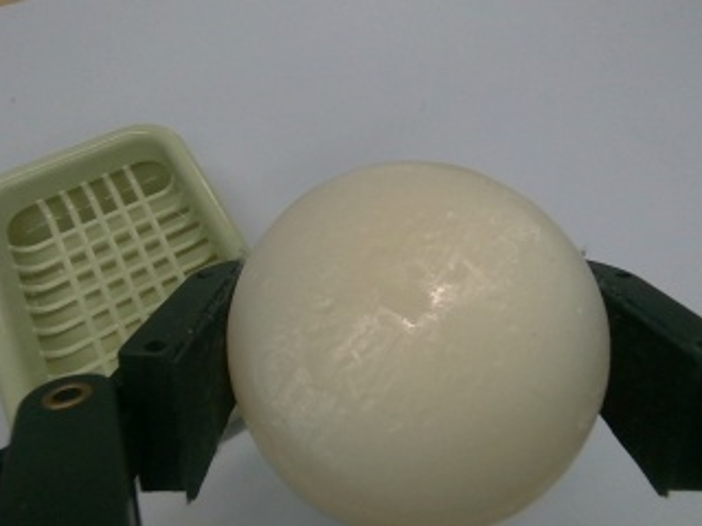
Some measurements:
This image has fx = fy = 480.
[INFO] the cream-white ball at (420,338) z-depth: 0.066 meters.
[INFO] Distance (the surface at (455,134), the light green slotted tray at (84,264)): 0.178 meters.
